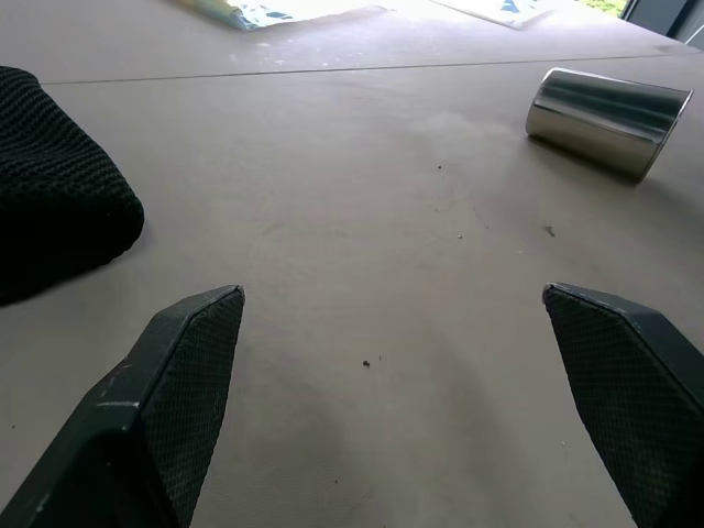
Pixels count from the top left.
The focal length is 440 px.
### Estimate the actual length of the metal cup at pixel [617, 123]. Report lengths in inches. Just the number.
3.0

